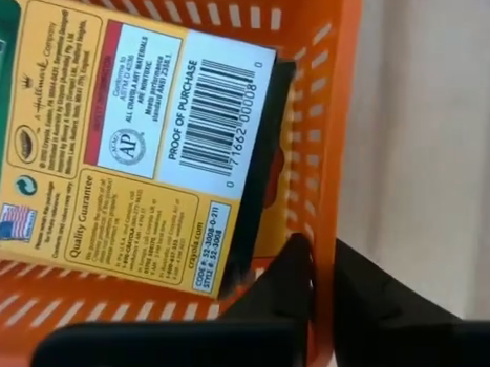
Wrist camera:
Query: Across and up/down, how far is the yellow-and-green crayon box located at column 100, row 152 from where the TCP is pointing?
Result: Left 6.6 cm; up 3.0 cm.
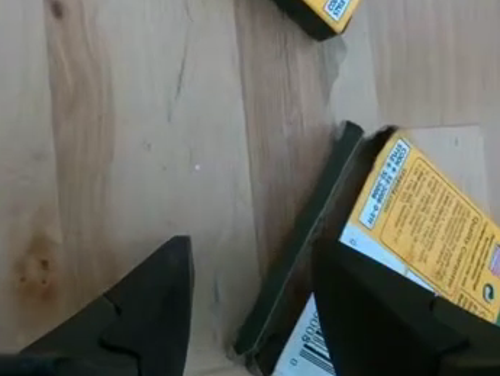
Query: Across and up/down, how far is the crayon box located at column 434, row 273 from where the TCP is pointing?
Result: Right 5.2 cm; down 1.4 cm.
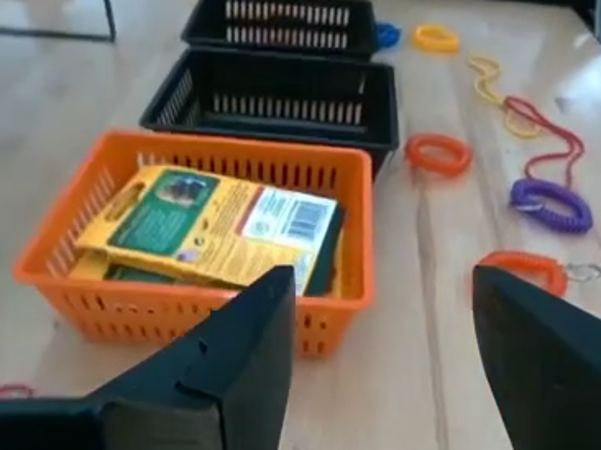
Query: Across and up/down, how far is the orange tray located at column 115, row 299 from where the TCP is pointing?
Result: Left 10.3 cm; down 6.5 cm.
